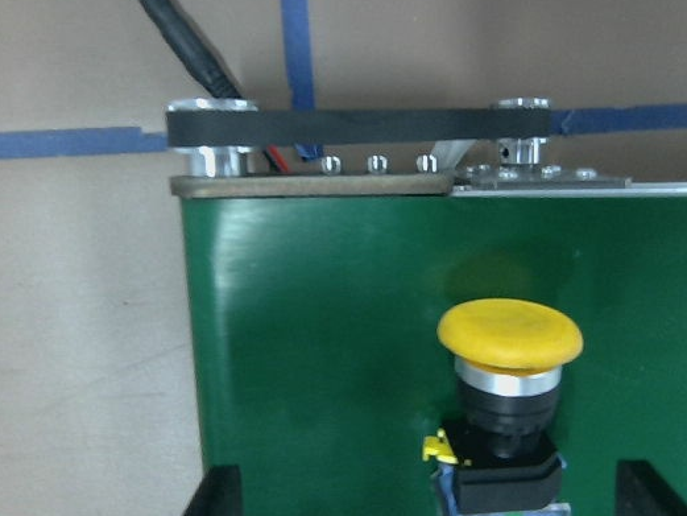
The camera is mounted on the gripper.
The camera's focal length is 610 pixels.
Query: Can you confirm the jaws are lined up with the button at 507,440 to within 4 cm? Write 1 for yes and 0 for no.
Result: 1
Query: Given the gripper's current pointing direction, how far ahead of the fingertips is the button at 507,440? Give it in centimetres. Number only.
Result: 1.4
